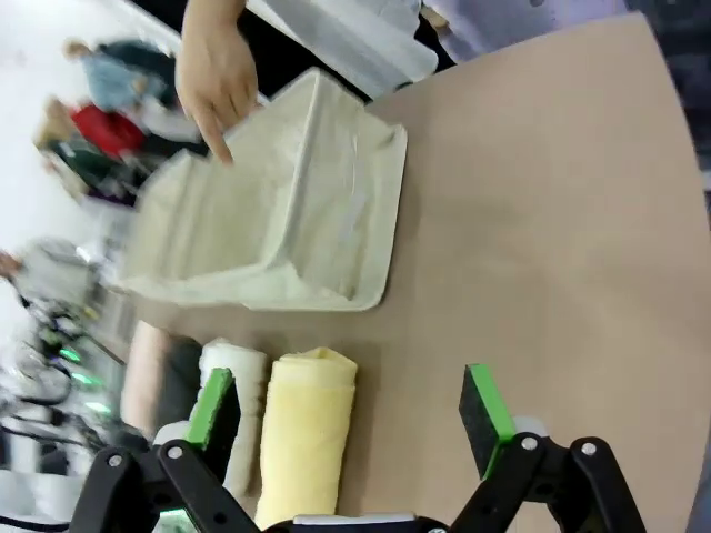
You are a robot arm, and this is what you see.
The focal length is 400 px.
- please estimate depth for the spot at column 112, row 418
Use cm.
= 170.4
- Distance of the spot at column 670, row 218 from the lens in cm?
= 22.7
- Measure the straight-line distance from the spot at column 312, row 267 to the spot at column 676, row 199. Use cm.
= 30.6
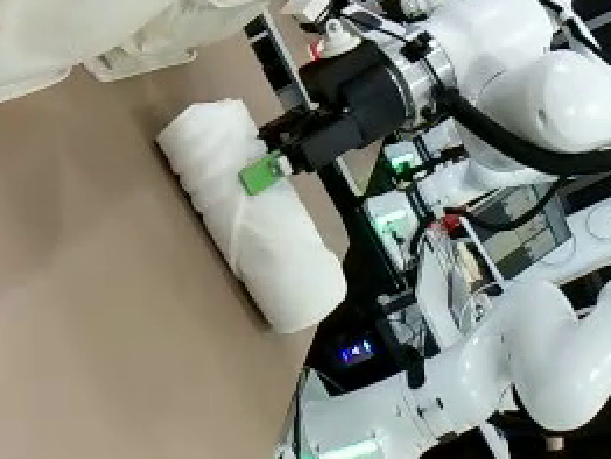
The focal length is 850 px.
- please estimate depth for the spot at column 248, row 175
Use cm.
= 69.7
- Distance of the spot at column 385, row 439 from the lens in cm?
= 106.1
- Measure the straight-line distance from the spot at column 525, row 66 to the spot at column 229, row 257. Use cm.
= 30.6
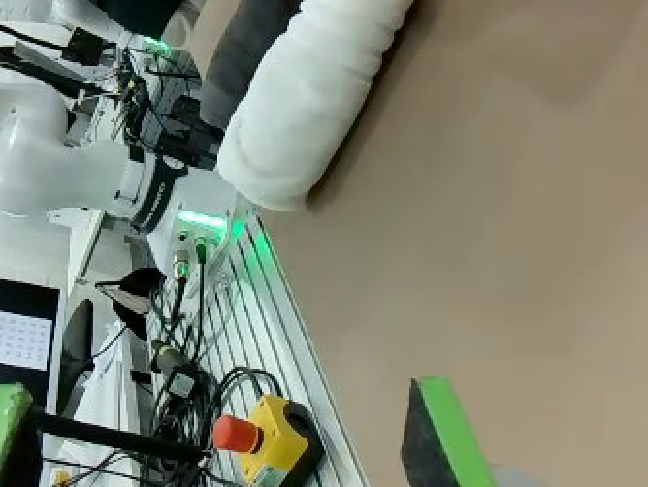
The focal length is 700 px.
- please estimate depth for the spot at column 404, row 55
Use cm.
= 51.7
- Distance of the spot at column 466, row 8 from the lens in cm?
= 46.0
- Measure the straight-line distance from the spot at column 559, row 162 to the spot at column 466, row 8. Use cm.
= 16.5
